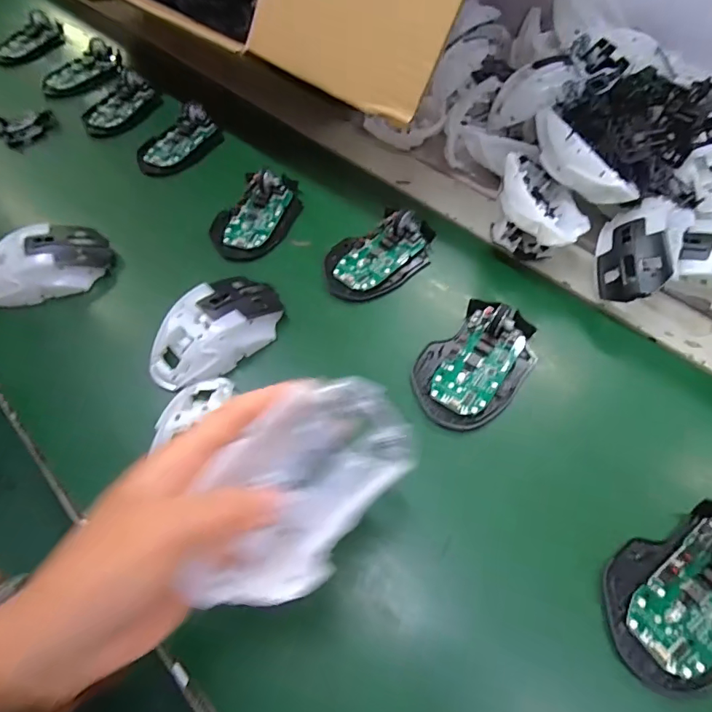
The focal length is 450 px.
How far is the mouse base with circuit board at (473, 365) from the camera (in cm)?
33.9
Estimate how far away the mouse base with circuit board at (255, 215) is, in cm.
43.4
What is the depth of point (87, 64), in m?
0.559
